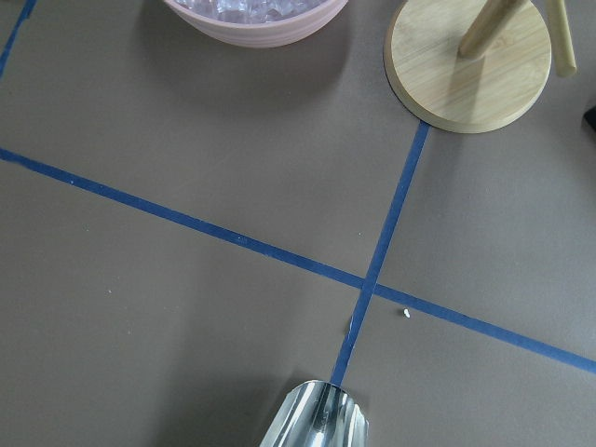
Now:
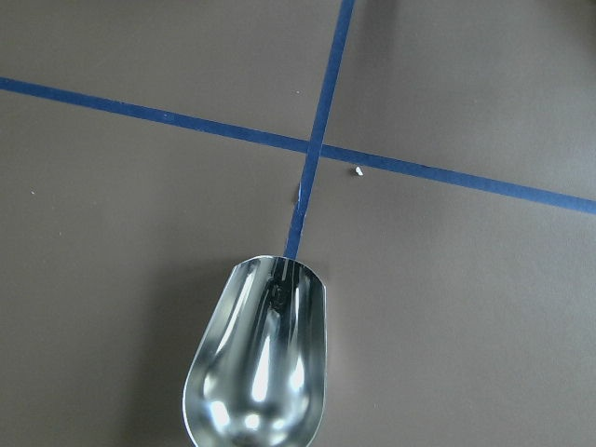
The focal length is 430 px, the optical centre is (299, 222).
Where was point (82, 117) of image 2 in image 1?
[164, 229]
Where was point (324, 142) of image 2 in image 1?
[378, 281]
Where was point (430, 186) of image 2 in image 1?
[469, 335]
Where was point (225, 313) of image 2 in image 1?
[276, 431]
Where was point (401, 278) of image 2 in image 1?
[435, 417]
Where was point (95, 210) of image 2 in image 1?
[163, 316]
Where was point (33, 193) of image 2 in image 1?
[109, 291]
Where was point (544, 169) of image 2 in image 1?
[572, 333]
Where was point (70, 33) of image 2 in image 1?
[164, 152]
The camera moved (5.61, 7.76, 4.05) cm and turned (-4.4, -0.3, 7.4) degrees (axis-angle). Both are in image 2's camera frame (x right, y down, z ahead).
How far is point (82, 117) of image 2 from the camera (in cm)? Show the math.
Match in image 1: (164, 229)
Lens distortion: small
Corrected for the turn = (164, 229) rotated by (4.4, 0.3, -7.4) degrees = (166, 213)
Shift in y = 213 − 117 = 96 px
Pixels from centre = 213 − 222 = -9 px
Depth = (focal length × move down − pixels from centre × move ahead) / shift = (430 × 7.76 − (-9) × 4.05) / 96 = (3336.8 − (-36.45)) / 96 = 3373.25 / 96 = 35.1 cm
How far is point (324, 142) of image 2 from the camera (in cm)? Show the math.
Match in image 1: (378, 281)
Lens distortion: small
Corrected for the turn = (378, 281) rotated by (4.4, 0.3, -7.4) degrees = (385, 237)
Shift in y = 237 − 142 = 95 px
Pixels from centre = 237 − 222 = 15 px
Depth = (focal length × move down − pixels from centre × move ahead) / shift = (430 × 7.76 − 15 × 4.05) / 95 = (3336.8 − 60.75) / 95 = 3276.05 / 95 = 34.5 cm
